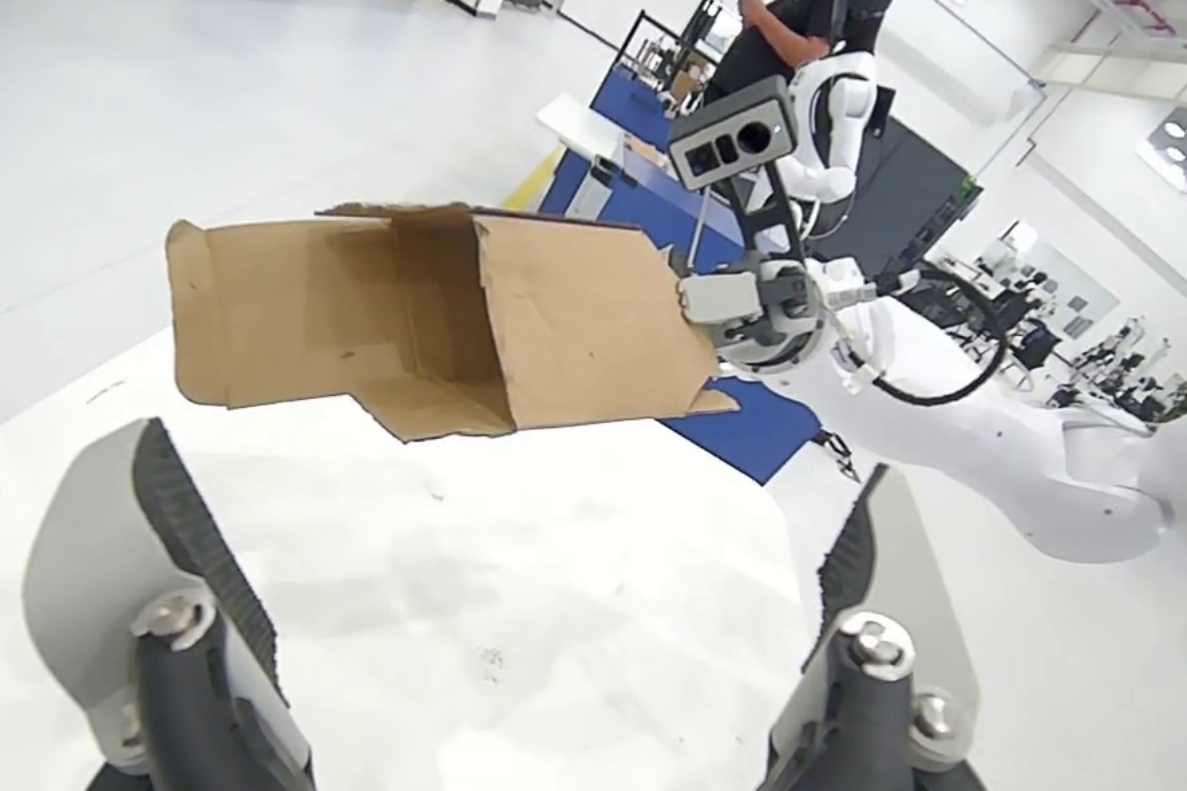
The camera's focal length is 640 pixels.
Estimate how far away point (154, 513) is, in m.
0.09
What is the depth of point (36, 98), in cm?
191.9
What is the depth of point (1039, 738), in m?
2.21
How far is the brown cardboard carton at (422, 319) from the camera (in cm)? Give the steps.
Real span ≈ 19.3 cm
Opposite edges: (175, 337), (678, 301)
Apparent span = √((678 − 175)² + (337 − 301)²) = 504 px
Depth = focal length × real span / apparent span = 640 × 19.3 / 504 = 24.5 cm
